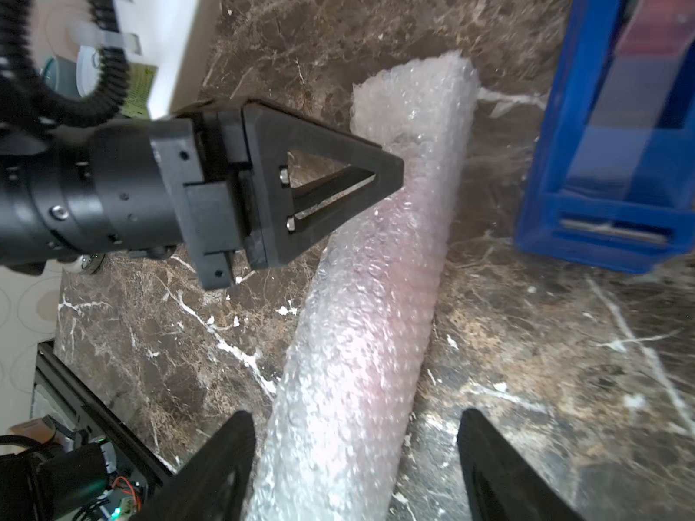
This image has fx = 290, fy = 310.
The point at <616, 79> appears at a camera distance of 10.9 cm.
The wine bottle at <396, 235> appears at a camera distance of 16.1 cm.
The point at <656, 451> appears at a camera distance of 14.0 cm.
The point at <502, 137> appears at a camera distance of 17.8 cm.
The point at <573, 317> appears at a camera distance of 15.9 cm.
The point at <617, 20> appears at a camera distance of 10.5 cm.
